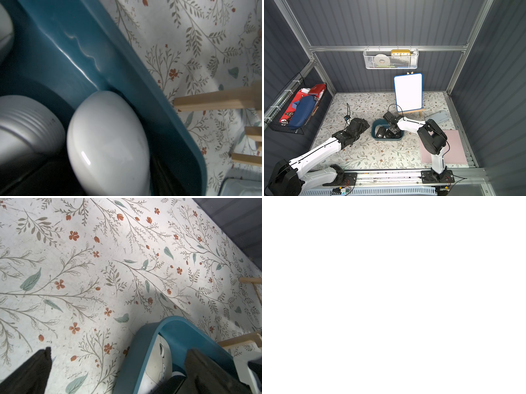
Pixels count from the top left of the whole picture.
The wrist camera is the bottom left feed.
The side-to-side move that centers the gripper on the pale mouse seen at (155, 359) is 0.055 m right.
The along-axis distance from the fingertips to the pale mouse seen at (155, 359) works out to 0.066 m.
